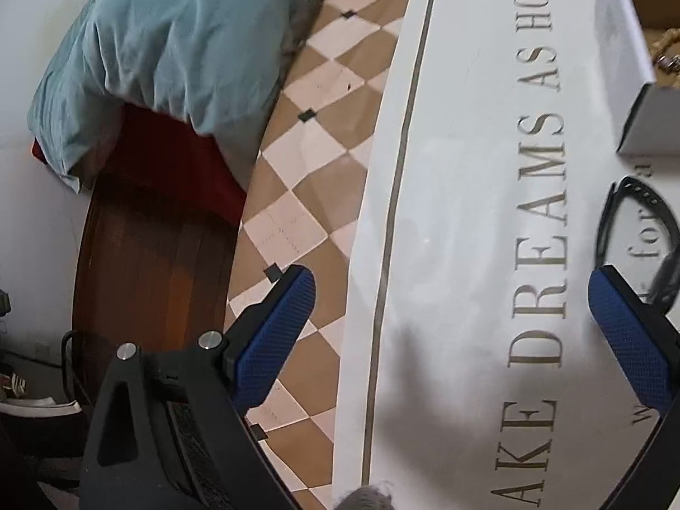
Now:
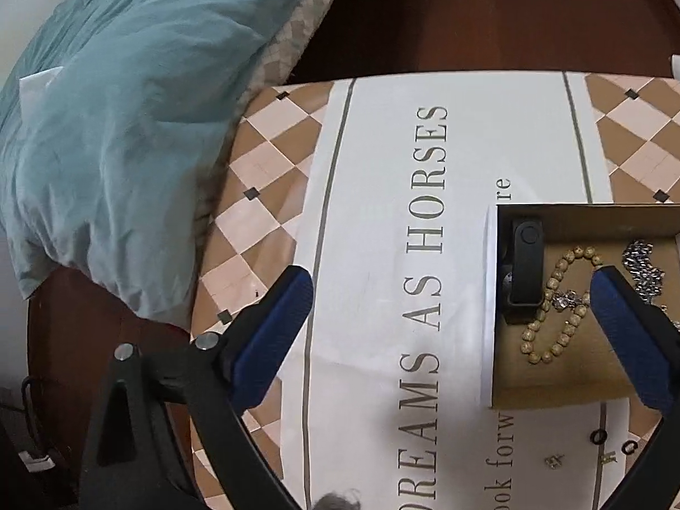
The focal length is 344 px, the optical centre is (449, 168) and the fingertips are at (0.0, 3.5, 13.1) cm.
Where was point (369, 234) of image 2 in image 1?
[477, 21]
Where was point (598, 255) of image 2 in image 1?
out of view
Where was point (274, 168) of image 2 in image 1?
out of view
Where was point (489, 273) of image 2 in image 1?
out of view
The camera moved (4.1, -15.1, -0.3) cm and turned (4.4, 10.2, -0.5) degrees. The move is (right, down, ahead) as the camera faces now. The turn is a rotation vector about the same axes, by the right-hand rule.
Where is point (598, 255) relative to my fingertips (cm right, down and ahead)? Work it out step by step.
Same point in image 1: out of view, so can't triangulate
Estimated depth ≈ 24.4 cm
Right of the camera ≈ 11.6 cm
Down from the camera ≈ 6.8 cm
Offset = (right, down, depth) - fingertips = (11.6, 6.8, 24.4) - (0.0, 3.5, 13.1) = (11.6, 3.3, 11.3) cm
Between the fingers? no
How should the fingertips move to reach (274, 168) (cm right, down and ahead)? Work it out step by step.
Same point in image 1: out of view, so can't triangulate
Estimated depth ≈ 30.3 cm
Right of the camera ≈ -16.9 cm
Down from the camera ≈ -0.1 cm
Offset = (right, down, depth) - fingertips = (-16.9, -0.1, 30.3) - (0.0, 3.5, 13.1) = (-16.9, -3.6, 17.2) cm
Between the fingers? no
